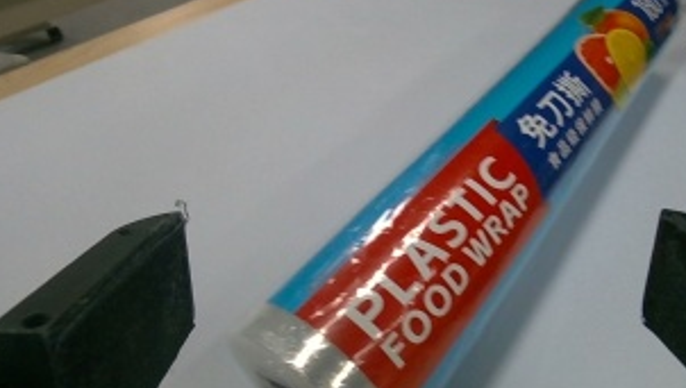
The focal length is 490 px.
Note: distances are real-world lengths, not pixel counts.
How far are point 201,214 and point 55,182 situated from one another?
0.323ft

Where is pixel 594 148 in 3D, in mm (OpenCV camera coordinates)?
(111, -20, 214)

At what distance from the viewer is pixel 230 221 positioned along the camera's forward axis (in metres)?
0.249

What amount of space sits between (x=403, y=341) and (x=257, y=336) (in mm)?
43

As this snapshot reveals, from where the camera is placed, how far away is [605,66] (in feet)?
0.731

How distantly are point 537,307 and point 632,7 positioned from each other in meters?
0.166

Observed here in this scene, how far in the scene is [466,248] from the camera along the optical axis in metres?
0.164

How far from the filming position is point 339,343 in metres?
0.141

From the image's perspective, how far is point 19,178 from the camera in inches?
11.59

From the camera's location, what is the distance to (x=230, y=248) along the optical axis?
0.235 m

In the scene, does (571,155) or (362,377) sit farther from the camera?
(571,155)

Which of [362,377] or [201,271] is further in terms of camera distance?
[201,271]

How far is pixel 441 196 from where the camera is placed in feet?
0.568

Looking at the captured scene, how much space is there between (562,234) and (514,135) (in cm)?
5.9

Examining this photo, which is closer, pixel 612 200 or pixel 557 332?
pixel 557 332

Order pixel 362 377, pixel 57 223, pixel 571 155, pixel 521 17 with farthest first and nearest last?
pixel 521 17 → pixel 57 223 → pixel 571 155 → pixel 362 377

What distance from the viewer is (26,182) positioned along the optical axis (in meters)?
0.290

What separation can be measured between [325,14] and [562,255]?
0.291m

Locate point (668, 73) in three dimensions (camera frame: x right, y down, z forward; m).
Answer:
(0.206, -0.076, 0.301)

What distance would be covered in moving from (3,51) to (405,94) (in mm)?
1735

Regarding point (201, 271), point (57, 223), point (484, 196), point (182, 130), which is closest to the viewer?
point (484, 196)

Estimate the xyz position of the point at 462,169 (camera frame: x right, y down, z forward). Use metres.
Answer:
(0.044, -0.009, 0.181)

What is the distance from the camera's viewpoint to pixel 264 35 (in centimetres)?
39.9
